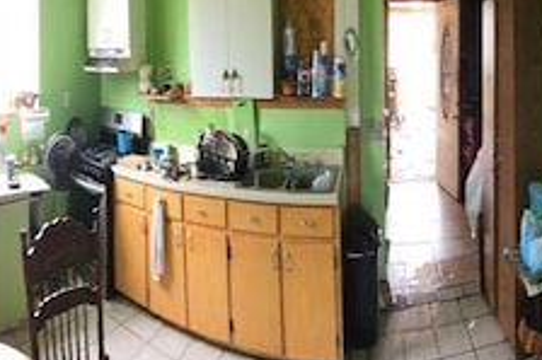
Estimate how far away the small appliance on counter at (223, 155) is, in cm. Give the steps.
Edges: (197, 154), (251, 154)
Actual span ≈ 24.6 cm
Span in the image = 251 - 197 = 54 px
Focal length ≈ 590 px
Depth = focal length × actual span / span in the image = 590 × 24.6 / 54 = 268.8 cm
